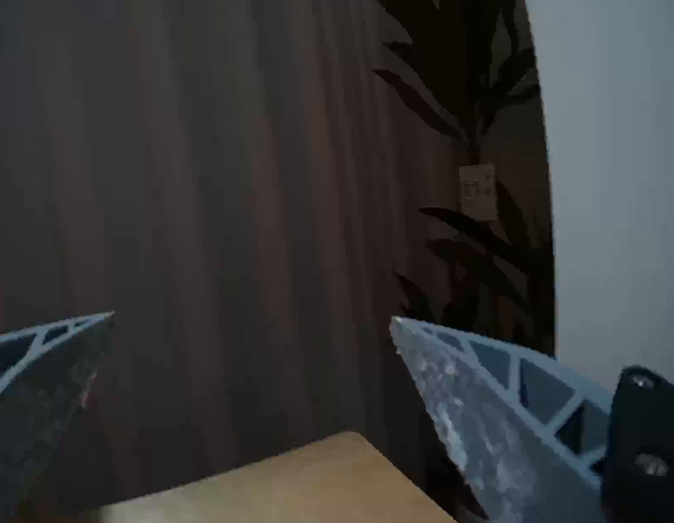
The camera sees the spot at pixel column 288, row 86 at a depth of 994 millimetres.
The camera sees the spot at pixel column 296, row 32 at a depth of 978 millimetres.
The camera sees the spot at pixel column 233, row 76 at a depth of 925 millimetres.
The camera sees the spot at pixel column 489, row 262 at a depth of 931 millimetres.
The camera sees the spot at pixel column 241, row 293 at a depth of 1013 millimetres.
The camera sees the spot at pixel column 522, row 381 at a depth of 85 millimetres.
